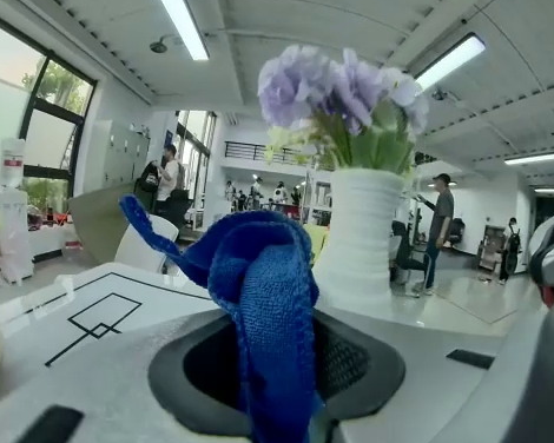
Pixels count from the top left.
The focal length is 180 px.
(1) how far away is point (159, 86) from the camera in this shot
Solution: Roughly 2.44 m
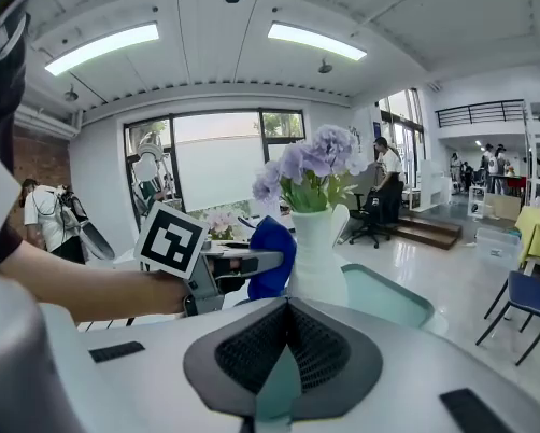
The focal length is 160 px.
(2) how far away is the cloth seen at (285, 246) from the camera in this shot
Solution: Roughly 0.25 m
